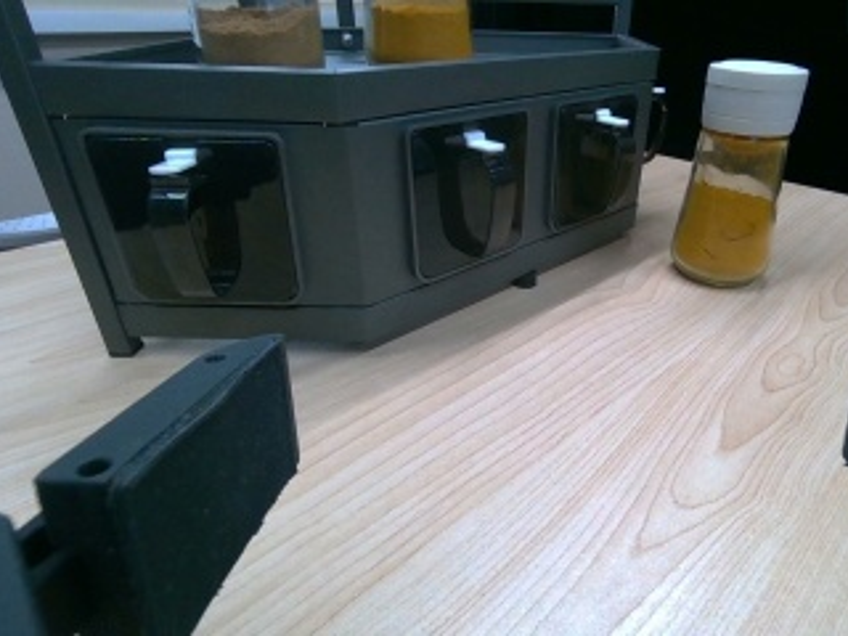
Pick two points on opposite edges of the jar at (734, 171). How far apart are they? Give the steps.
Physical span ≈ 5.4 cm
Endpoints: (694, 163), (780, 180)
Apparent span = sqrt((780 - 694)^2 + (180 - 163)^2) = 88 px
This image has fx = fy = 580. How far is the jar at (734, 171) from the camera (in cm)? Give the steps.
Distance from the camera = focal length * physical span / apparent span = 580 * 5.4 / 88 = 35.6 cm
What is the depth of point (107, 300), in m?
0.290
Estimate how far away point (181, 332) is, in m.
0.304
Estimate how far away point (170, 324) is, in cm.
30.1
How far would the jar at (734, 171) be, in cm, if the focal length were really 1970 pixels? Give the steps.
Distance from the camera = focal length * physical span / apparent span = 1970 * 5.4 / 88 = 120.9 cm
